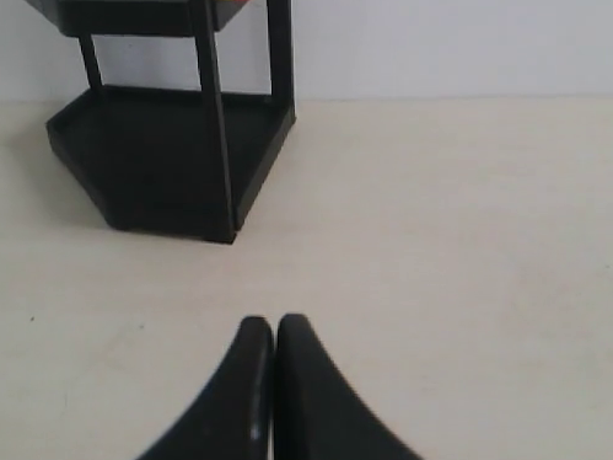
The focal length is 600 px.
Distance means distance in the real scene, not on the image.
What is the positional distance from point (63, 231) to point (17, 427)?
0.185m

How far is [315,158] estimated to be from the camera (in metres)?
0.569

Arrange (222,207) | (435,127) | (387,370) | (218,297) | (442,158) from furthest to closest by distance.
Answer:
(435,127) → (442,158) → (222,207) → (218,297) → (387,370)

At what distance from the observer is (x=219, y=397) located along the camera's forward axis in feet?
0.281

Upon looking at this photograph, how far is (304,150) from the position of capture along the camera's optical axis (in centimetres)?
58.3

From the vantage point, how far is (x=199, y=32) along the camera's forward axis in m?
0.367

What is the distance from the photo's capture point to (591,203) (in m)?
0.495

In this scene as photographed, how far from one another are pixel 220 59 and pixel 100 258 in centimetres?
29.7

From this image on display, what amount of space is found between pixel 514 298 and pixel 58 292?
30.9cm

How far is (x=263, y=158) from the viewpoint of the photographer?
527 mm

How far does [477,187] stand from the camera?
1.701 ft

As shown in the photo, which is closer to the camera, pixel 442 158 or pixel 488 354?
pixel 488 354

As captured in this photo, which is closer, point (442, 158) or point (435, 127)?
point (442, 158)

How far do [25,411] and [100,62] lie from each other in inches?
17.41

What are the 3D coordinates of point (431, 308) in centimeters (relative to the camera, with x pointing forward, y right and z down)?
(40.2, 8.1, 5.0)

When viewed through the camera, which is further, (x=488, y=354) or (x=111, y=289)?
(x=111, y=289)

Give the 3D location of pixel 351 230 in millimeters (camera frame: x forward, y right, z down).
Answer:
(473, 35, 0)

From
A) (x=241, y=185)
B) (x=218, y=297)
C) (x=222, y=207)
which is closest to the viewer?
(x=218, y=297)

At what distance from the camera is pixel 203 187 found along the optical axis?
506 mm

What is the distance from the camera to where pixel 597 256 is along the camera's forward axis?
44.1 centimetres

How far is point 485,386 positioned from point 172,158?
13.19 inches

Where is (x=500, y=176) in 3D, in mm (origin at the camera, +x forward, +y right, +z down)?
(532, 167, -47)

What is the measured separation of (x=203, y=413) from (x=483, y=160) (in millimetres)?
511
